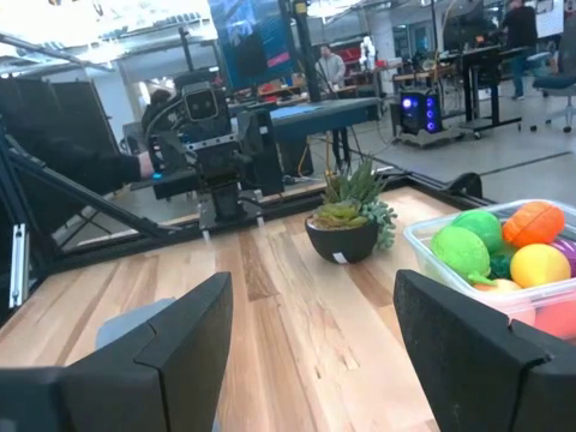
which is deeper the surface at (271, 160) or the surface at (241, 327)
the surface at (271, 160)
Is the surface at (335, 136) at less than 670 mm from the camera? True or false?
false
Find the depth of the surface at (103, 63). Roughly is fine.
4439 mm
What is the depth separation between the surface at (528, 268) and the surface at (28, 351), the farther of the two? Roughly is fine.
148 mm
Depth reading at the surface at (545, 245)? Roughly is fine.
342 mm
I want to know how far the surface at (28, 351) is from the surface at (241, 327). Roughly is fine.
283 mm
